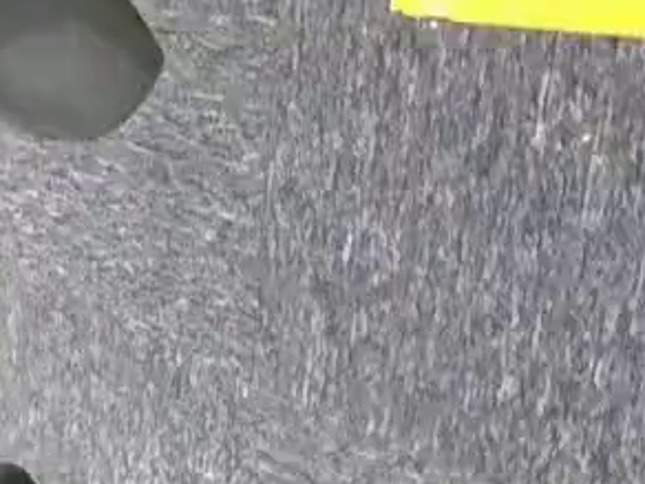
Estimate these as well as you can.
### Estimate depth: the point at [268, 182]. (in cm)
roughly 77 centimeters

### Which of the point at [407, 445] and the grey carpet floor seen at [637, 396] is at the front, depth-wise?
the grey carpet floor seen at [637, 396]

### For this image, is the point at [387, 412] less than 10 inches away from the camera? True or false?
false

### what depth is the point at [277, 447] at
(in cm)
roughly 81 centimeters

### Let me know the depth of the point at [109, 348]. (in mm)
roughly 913 millimeters

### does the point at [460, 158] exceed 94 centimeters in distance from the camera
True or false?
false

